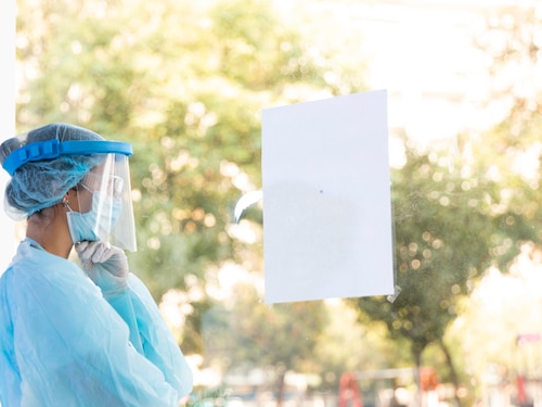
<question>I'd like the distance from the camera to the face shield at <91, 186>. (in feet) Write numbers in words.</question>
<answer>Nine feet</answer>
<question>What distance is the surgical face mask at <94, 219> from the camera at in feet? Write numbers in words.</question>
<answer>Nine feet</answer>
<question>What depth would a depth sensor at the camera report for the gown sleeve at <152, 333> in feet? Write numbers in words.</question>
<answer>Nine feet</answer>
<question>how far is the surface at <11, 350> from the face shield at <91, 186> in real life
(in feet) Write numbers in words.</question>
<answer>One foot</answer>
